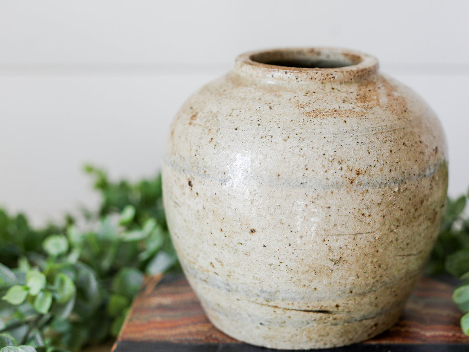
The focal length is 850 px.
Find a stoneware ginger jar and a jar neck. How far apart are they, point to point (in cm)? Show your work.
Stoneware ginger jar: at (303, 197), depth ~ 44.0 cm
Jar neck: at (306, 65), depth ~ 53.5 cm
Offset across the image ~ 8.3 cm
Depth offset = 53.5 - 44.0 = 9.5 cm
Total distance = sqrt(offset across the image**2 + depth offset**2) = sqrt(8.3**2 + 9.5**2) = 12.6 cm
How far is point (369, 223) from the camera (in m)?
0.451
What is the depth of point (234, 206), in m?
0.450
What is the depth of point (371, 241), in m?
0.455
